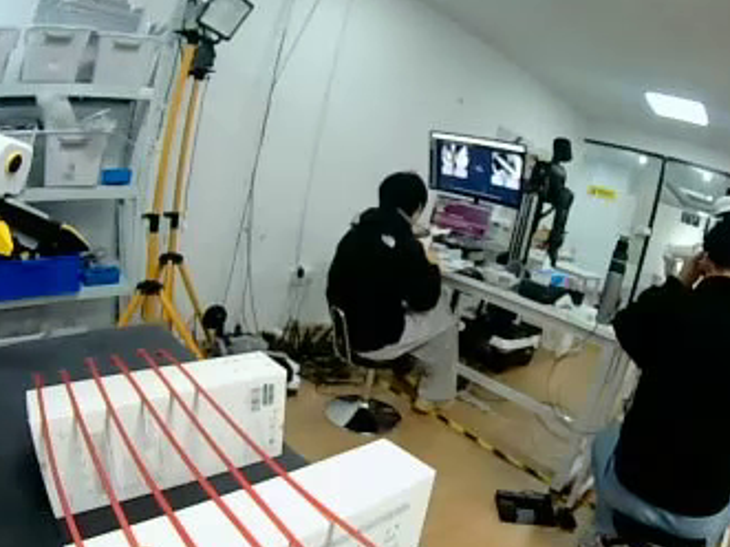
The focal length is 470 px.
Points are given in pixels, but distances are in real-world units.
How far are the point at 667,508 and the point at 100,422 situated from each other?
4.230ft

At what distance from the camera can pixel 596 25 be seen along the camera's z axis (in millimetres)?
2753

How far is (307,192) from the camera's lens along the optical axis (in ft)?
10.008

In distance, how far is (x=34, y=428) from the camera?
311mm

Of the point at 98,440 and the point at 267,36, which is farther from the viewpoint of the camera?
the point at 267,36

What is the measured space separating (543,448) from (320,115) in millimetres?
2424

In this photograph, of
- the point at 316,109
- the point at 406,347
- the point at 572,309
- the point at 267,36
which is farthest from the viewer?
the point at 316,109

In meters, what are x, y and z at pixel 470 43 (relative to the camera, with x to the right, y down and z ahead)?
(0.868, -2.120, 3.768)

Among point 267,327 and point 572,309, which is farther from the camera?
point 267,327

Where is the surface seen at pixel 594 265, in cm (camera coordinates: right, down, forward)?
(286.2, -18.0, 537.5)

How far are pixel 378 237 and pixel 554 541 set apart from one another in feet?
4.651

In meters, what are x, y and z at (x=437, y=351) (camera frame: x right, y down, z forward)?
(0.323, 0.347, 2.033)

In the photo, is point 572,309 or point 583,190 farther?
point 583,190

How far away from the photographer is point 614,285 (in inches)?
64.85

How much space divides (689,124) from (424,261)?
13.659 ft

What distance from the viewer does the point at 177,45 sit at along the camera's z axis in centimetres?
181.8

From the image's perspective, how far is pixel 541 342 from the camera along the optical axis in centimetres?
370.6

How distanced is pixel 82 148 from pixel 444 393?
1943 millimetres

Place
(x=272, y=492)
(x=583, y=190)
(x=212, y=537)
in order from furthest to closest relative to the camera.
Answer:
1. (x=583, y=190)
2. (x=272, y=492)
3. (x=212, y=537)

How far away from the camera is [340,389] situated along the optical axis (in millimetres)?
2476

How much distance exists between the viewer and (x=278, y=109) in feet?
8.935

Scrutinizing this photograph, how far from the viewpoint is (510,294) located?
73.83 inches

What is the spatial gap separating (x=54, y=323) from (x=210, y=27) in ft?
5.239
